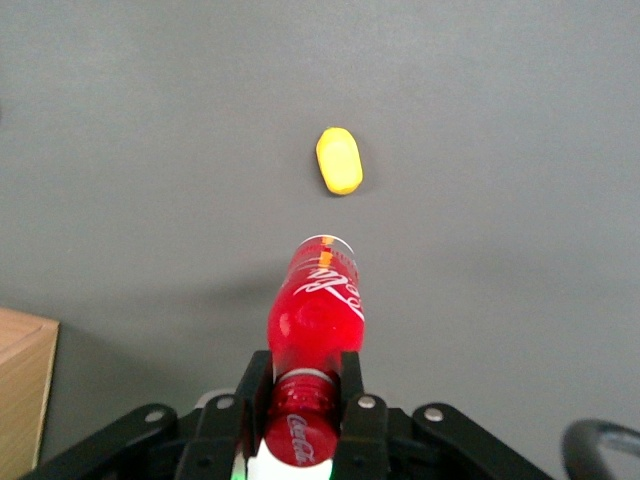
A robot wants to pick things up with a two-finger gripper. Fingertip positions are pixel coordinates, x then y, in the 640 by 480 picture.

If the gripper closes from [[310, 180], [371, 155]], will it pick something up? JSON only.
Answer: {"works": true}

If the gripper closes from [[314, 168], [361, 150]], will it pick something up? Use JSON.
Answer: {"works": true}

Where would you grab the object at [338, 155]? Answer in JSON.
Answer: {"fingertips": [[311, 167], [364, 153]]}

